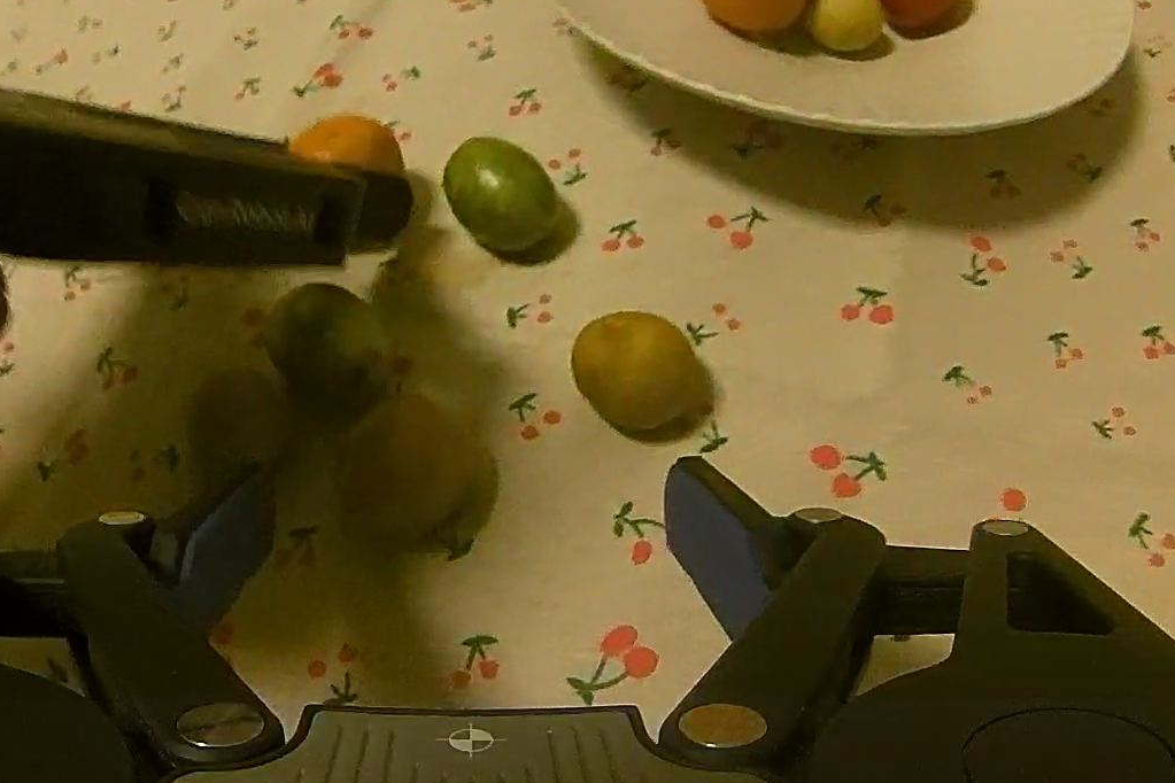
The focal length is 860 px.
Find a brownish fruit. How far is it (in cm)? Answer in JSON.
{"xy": [409, 462], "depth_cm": 17.3}
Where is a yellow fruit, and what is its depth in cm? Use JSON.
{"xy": [636, 372], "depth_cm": 18.1}
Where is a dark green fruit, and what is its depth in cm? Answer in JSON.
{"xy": [325, 341], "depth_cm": 19.8}
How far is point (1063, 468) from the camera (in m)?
0.16
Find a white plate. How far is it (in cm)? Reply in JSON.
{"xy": [1035, 48], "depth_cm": 22.1}
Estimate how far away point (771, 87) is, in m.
0.23
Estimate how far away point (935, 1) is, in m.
0.24
